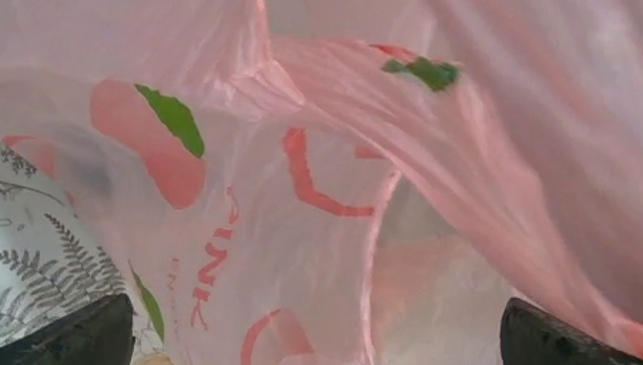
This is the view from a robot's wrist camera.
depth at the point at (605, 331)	11.2 cm
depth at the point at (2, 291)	32.5 cm
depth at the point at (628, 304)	10.9 cm
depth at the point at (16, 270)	33.1 cm
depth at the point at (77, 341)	11.4 cm
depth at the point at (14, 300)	32.8 cm
